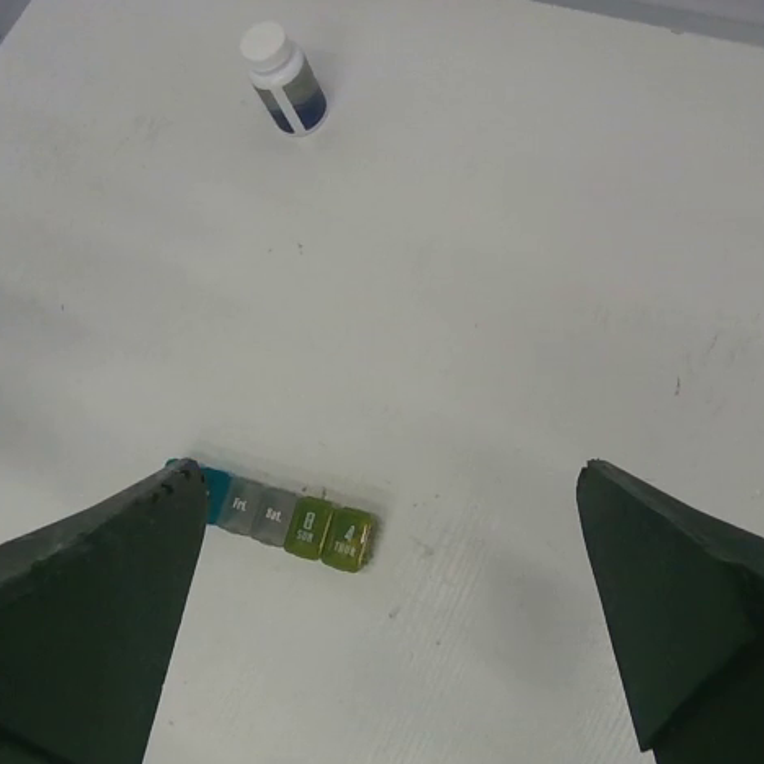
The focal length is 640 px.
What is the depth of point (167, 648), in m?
0.123
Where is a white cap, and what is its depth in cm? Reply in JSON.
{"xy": [268, 48], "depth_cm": 49.8}
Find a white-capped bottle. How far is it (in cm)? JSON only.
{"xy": [286, 85], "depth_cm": 52.1}
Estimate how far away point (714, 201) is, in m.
0.469
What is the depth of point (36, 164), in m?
0.649
